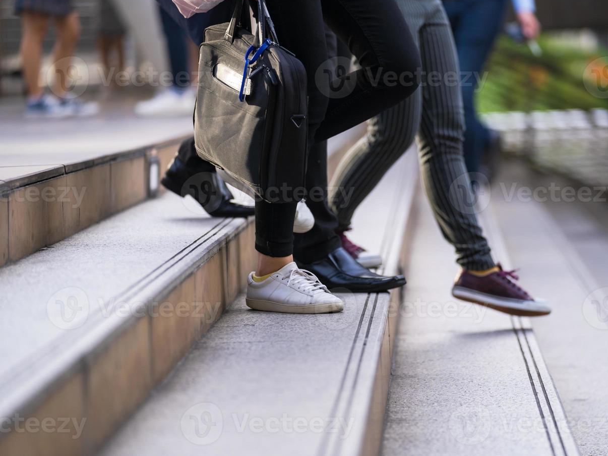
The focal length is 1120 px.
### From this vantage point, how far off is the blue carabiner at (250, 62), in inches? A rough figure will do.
98 in

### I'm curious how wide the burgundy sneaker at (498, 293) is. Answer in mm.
113 mm

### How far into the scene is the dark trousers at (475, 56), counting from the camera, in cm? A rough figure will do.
456 cm

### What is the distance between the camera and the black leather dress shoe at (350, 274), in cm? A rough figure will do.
300 cm

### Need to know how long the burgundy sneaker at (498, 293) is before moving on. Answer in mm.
280 mm

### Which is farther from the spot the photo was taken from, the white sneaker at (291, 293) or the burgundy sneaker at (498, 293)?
The burgundy sneaker

